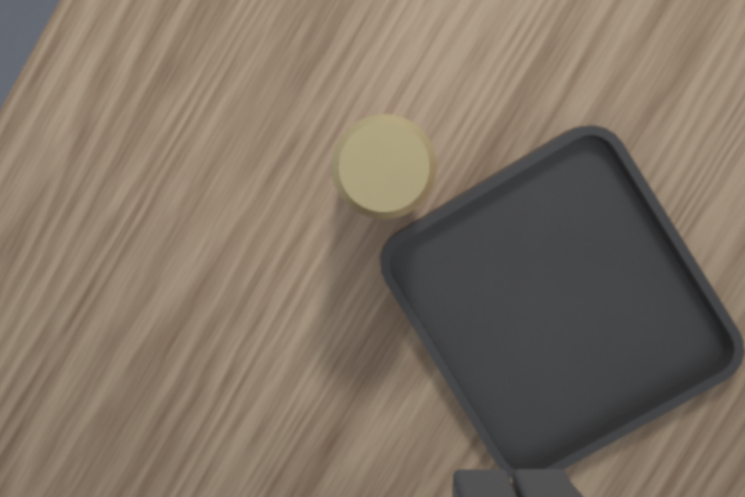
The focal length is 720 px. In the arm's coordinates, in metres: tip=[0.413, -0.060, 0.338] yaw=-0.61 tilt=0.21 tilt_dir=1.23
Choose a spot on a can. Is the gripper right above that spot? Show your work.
Can: pixel (384, 166)
Spot straight below the gripper: (401, 235)
Offset right in the picture ≈ -0.014 m
Offset up in the picture ≈ 0.048 m
Picture right, in the arm's axes = (cos(yaw), sin(yaw)) = (cos(-0.61), sin(-0.61)) = (0.820, -0.573)
Picture up, in the arm's axes = (-sin(yaw), cos(yaw)) = (0.573, 0.820)
Move = offset right × picture right + offset up × picture up = -0.014 × (0.820, -0.573) + 0.048 × (0.573, 0.820) = (0.016, 0.047) m
New position = tip + move = (0.413, -0.060) + (0.016, 0.047) = (0.429, -0.013) m
Distance to move = √(0.016² + 0.047²) = 0.050 m
Lined up (within 0.02 m)? 0.050 ≥ 0.02, so no
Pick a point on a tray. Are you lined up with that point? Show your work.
Tray: pixel (561, 303)
Spot straight below the gripper: (401, 235)
Offset right in the picture ≈ 0.107 m
Offset up in the picture ≈ -0.046 m
Picture right, in the arm's axes = (cos(yaw), sin(yaw)) = (cos(-0.61), sin(-0.61)) = (0.820, -0.573)
Picture up, in the arm's axes = (-sin(yaw), cos(yaw)) = (0.573, 0.820)
Move = offset right × picture right + offset up × picture up = 0.107 × (0.820, -0.573) + (-0.046) × (0.573, 0.820) = (0.061, -0.099) m
New position = tip + move = (0.413, -0.060) + (0.061, -0.099) = (0.474, -0.159) m
Distance to move = √(0.061² + (-0.099)²) = 0.116 m
Lined up (within 0.02 m)? 0.116 ≥ 0.02, so no
